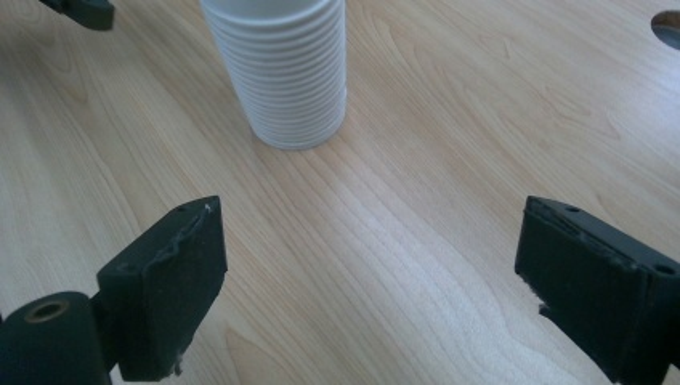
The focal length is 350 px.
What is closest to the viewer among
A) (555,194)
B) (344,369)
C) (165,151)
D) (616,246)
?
(616,246)

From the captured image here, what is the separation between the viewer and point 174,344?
6.9 cm

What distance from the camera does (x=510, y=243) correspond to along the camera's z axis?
0.213 m

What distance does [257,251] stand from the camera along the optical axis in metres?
0.216

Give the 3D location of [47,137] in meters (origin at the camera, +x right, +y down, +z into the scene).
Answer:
(-0.217, -0.041, 0.257)

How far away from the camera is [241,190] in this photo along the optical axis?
0.233 m

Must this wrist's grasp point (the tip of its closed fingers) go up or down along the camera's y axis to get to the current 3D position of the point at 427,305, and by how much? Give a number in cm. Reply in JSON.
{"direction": "down", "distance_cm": 5.9}

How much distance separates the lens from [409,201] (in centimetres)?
22.7

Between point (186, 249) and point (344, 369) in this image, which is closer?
point (186, 249)

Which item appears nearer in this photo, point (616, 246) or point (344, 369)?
point (616, 246)

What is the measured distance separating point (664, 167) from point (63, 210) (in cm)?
40.3

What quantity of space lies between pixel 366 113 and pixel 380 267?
0.114 metres

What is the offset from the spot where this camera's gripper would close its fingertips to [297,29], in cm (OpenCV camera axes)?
(-2.8, -8.0, 4.5)

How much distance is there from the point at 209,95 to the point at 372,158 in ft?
0.448

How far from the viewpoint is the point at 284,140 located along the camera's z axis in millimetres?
234

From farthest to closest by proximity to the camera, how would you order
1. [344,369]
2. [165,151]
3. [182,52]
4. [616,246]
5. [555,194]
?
1. [182,52]
2. [165,151]
3. [555,194]
4. [344,369]
5. [616,246]

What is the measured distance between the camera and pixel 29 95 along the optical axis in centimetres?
27.5

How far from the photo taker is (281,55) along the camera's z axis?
167mm

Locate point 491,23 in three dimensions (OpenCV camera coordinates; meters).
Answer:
(0.128, -0.142, 0.292)

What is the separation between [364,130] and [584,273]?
7.57 inches

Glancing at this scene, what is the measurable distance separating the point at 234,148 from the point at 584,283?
0.726 feet

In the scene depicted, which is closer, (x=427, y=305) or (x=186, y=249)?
(x=186, y=249)

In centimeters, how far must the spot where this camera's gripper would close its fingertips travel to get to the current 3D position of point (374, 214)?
11.2

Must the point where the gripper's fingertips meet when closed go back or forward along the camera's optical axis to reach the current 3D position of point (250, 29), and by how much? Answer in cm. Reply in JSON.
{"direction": "forward", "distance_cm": 4.2}

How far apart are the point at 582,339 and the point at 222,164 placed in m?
0.221

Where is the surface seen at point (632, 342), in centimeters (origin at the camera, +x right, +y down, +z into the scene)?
(5.3, 2.7, 6.2)

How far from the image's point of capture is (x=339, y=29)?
0.178 metres
